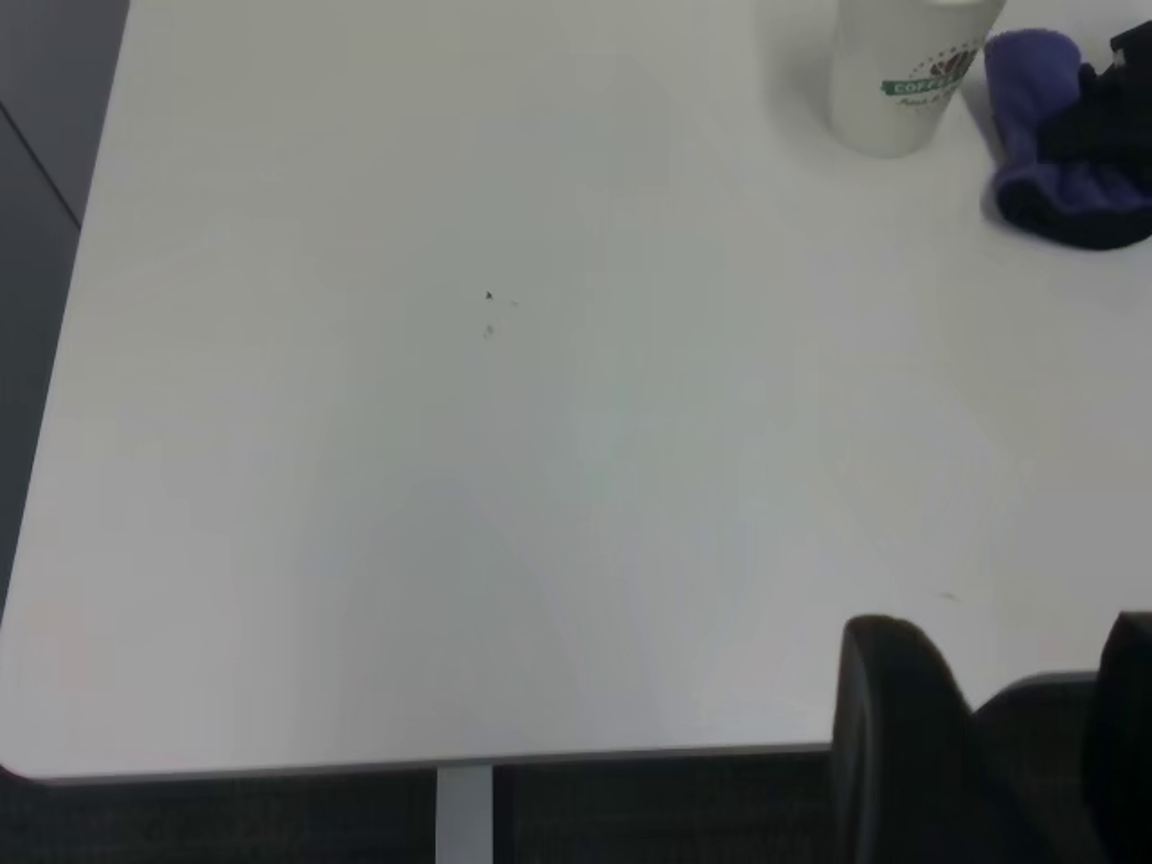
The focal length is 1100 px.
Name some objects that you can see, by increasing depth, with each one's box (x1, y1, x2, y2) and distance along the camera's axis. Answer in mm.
1. white paper coffee cup: [830, 0, 1004, 157], 547 mm
2. purple cloth: [985, 31, 1152, 216], 587 mm

